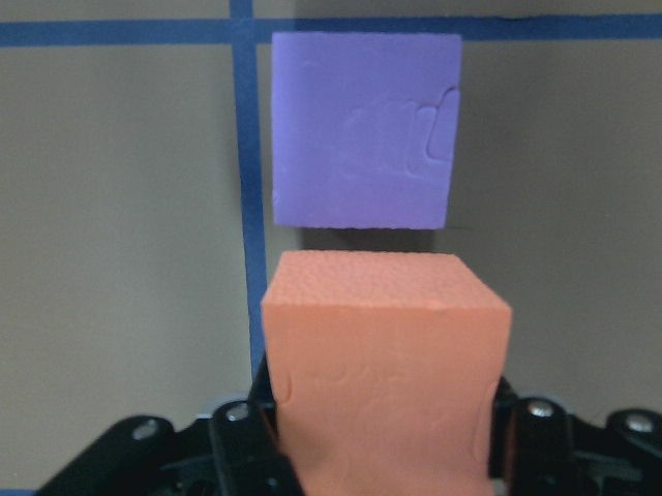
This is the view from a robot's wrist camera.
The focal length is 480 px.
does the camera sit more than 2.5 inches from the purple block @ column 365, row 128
yes

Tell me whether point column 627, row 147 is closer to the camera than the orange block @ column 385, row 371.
no

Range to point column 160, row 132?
about 8.2 inches

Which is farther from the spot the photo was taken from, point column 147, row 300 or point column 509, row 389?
point column 147, row 300

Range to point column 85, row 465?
about 3.5 inches

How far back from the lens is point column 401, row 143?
about 5.9 inches

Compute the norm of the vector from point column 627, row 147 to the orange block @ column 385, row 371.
about 6.4 inches

